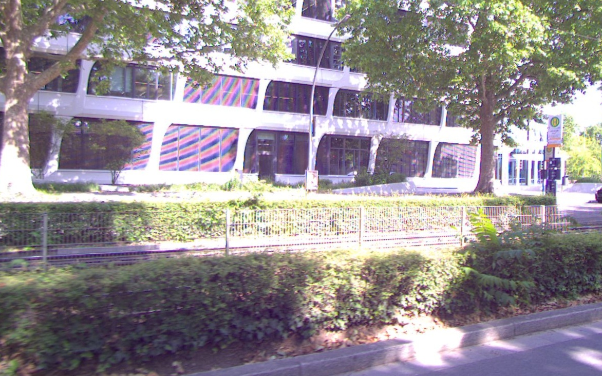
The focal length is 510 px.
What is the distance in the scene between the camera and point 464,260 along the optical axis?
544 cm

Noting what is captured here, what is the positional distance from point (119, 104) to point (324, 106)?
14880mm

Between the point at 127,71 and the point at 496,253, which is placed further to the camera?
the point at 127,71

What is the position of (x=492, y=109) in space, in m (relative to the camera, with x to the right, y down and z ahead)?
(12.94, -5.12, 33.29)

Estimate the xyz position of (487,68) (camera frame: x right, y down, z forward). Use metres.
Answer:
(11.67, -7.20, 30.87)

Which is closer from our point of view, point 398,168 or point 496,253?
point 496,253

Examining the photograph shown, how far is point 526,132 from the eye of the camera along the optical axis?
3017 inches

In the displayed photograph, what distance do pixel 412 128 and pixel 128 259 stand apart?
122 ft

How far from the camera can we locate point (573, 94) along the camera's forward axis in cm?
2626

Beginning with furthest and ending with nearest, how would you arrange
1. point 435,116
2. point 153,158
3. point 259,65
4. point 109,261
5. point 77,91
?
point 435,116 → point 259,65 → point 153,158 → point 77,91 → point 109,261

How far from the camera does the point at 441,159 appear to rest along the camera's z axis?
45.0 meters

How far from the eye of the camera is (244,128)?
36122mm

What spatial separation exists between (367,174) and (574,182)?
22.9 meters

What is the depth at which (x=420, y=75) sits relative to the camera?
111 feet

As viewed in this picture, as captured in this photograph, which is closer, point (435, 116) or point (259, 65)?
point (259, 65)

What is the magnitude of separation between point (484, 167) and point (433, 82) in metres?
6.55

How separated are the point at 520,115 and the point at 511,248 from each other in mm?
30255

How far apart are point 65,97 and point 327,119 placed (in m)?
18.0

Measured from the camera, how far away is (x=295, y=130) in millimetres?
38283

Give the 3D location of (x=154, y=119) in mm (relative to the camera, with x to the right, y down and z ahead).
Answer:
(-9459, -4314, 33366)

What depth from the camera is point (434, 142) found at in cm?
4489

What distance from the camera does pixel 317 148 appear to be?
1549 inches

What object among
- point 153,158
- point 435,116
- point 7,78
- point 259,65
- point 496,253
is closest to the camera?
point 496,253
